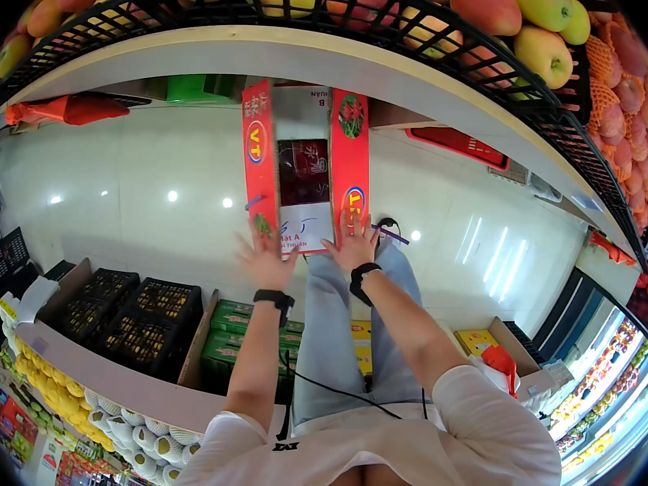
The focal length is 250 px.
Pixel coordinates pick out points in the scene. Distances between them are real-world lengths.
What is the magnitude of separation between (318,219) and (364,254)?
18.9 centimetres

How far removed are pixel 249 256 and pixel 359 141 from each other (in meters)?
0.385

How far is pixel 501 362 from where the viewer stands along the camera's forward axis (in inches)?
34.63

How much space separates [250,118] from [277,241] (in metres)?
0.301

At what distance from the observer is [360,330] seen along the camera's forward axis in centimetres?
120.6

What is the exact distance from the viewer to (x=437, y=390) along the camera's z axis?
25.3cm

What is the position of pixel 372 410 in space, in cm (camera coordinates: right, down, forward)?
(9.8, 33.9, 41.5)

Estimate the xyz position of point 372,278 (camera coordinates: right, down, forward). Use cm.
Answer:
(9.0, 6.7, 45.7)

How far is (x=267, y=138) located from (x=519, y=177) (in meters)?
1.032

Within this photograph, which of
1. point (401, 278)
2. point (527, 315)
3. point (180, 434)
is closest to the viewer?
point (180, 434)

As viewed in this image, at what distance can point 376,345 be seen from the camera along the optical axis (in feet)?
2.197

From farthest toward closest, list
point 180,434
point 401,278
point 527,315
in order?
point 527,315 → point 401,278 → point 180,434

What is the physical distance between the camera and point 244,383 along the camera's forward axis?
1.091 feet

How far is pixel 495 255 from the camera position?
8.600 feet

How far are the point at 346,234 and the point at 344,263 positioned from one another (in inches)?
2.56

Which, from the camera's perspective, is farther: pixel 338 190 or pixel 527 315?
pixel 527 315

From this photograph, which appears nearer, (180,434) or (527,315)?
(180,434)

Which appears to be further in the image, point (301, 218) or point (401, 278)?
point (401, 278)

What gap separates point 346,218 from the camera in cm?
59.7

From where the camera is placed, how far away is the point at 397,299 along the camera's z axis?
391mm

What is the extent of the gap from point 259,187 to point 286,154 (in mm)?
167

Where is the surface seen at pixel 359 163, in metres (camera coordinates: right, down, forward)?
(0.091, -0.202, 0.611)

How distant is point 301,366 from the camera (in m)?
0.534
